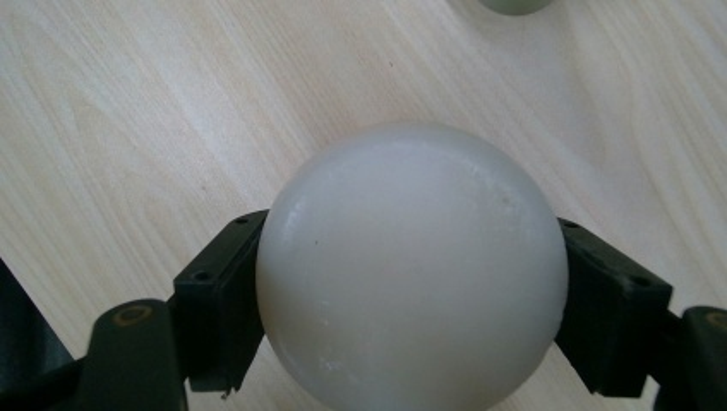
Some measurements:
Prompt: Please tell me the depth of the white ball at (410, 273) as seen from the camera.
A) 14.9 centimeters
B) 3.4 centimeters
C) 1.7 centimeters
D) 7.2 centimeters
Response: D

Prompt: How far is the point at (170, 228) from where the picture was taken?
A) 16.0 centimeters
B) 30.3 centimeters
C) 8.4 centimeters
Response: A

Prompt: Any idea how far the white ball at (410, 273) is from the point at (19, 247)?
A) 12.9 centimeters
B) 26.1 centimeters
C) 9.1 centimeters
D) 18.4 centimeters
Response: D

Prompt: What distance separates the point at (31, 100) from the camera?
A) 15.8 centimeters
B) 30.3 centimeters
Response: A

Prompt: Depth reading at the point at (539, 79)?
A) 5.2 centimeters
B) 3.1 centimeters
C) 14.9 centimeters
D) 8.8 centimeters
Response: C

